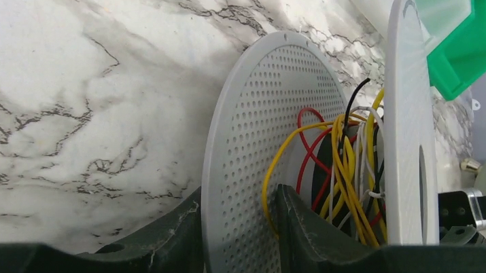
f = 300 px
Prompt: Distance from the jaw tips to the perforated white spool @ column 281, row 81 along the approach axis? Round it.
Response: Approx. 6 cm.

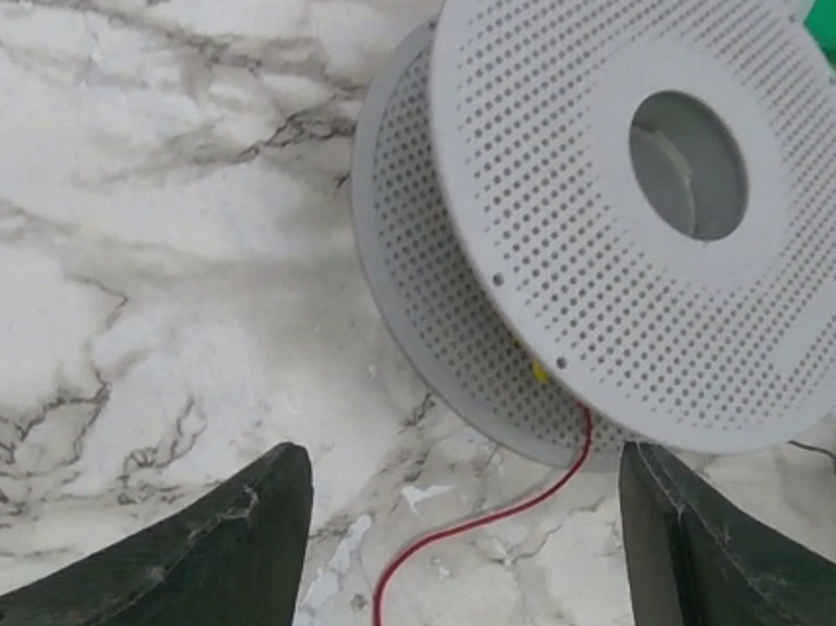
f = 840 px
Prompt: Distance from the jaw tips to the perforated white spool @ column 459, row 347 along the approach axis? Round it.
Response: Approx. 11 cm.

